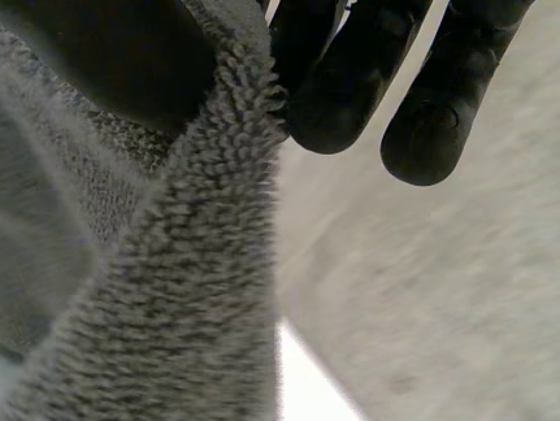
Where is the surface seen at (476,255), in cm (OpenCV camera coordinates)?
(22.6, 5.1, 60.3)

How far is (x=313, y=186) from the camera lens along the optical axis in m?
0.704

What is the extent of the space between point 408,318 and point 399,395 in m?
0.095

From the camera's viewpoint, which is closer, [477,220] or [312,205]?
[477,220]

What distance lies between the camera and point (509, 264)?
586 millimetres

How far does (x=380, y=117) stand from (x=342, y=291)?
9.12 inches

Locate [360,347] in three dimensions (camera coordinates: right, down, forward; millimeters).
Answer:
(103, 175, 668)

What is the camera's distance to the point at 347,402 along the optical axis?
0.668 m

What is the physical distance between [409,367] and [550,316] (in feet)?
0.557

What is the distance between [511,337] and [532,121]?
0.241m

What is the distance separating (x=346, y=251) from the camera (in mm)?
680

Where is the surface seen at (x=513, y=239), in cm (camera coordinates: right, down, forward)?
(26.2, 3.2, 58.4)

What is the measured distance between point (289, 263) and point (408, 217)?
0.587ft

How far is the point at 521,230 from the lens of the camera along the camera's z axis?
1.903ft

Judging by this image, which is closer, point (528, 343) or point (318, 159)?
point (528, 343)

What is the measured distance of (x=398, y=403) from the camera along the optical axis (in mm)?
644

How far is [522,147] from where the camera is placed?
1.902 ft

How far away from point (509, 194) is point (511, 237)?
48 mm

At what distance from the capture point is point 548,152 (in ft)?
1.862

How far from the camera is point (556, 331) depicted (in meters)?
0.563
